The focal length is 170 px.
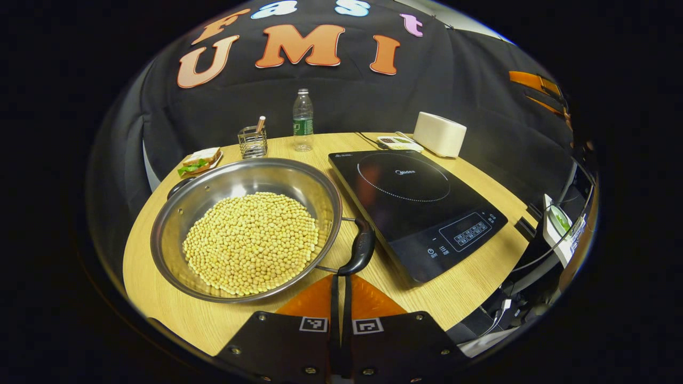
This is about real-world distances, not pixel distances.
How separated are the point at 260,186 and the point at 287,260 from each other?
0.183 m

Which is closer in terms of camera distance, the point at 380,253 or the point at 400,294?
the point at 400,294

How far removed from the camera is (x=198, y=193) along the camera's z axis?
23.6 centimetres

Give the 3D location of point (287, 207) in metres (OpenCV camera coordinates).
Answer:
(-0.088, 0.023, 0.269)

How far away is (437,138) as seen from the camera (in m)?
0.521

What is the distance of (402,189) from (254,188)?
27.3 centimetres

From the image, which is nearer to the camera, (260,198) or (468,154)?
(260,198)

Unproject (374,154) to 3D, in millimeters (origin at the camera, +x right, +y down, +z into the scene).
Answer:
(81, -110, 394)

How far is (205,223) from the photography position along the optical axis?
217 mm

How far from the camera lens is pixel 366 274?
19.5 cm

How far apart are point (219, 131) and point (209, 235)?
0.669 metres

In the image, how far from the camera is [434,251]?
0.576ft

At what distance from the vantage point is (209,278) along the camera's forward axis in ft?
0.462

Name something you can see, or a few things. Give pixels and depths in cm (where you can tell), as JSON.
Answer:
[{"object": "black induction cooktop", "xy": [416, 207], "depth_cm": 24.1}, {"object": "water bottle", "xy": [302, 120]}, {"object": "white toaster", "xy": [440, 133], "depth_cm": 50.1}, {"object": "plate", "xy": [215, 161], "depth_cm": 43.0}, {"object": "wire holder", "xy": [252, 141]}, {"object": "steel pot", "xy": [235, 178], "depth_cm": 28.7}]

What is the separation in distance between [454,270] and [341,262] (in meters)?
0.172

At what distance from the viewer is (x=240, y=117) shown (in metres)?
0.590

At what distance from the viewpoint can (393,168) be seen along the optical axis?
1.118 ft

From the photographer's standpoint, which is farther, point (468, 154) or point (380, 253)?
point (468, 154)
